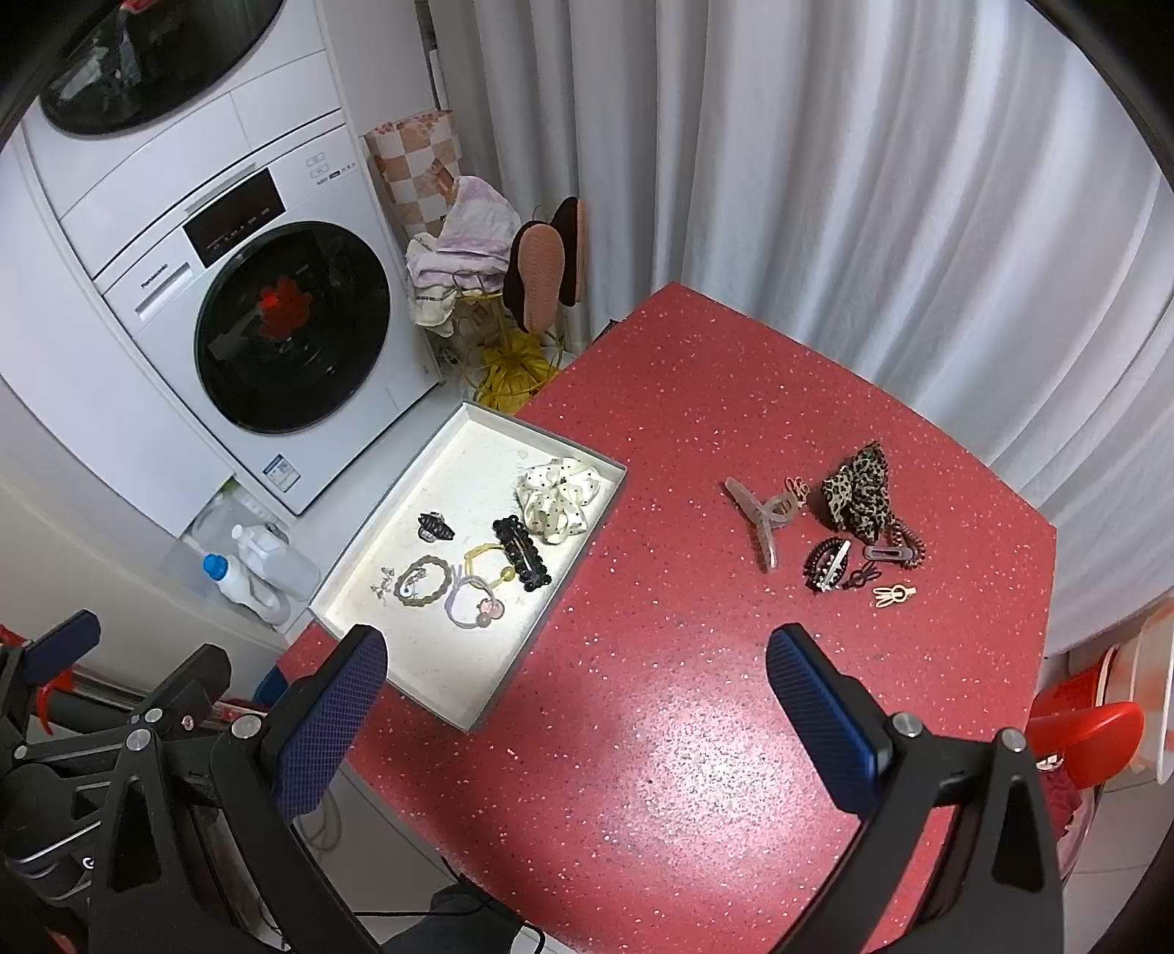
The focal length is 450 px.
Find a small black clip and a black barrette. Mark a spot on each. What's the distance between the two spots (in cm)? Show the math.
Small black clip: pixel (435, 527), depth ≈ 43.2 cm
Black barrette: pixel (523, 562), depth ≈ 42.2 cm
Offset across the image ≈ 9.4 cm
Depth offset = 43.2 - 42.2 = 1.0 cm
Total distance = √(offset across the image² + depth offset²) = √(9.4² + 1.0²) = 9.5 cm
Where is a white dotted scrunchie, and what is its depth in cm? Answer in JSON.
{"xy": [558, 496], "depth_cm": 43.9}
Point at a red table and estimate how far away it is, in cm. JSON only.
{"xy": [698, 734], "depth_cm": 34.4}
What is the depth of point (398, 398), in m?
1.178
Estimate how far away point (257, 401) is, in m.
0.801
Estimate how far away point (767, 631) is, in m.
0.384
